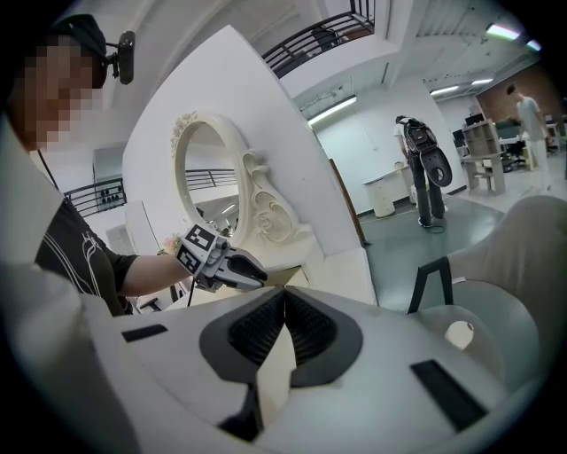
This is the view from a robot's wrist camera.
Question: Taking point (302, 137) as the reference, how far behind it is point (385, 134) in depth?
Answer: Approximately 168.0 centimeters.

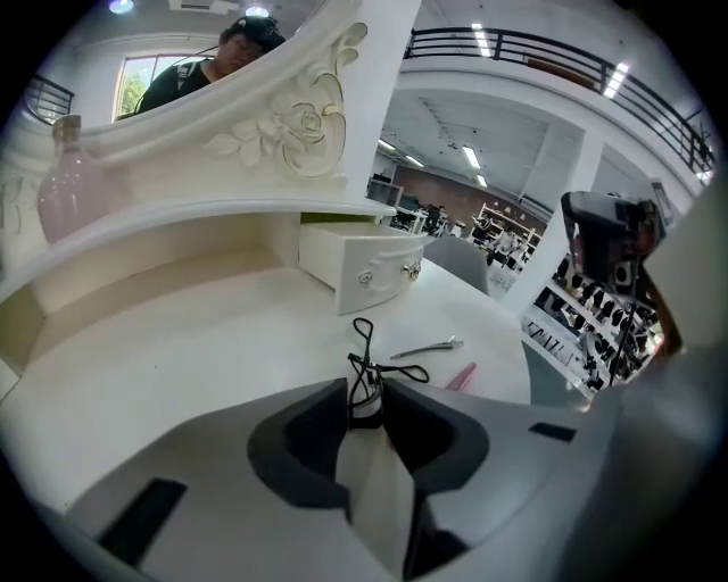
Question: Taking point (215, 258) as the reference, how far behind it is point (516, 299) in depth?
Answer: Approximately 141.1 centimeters.

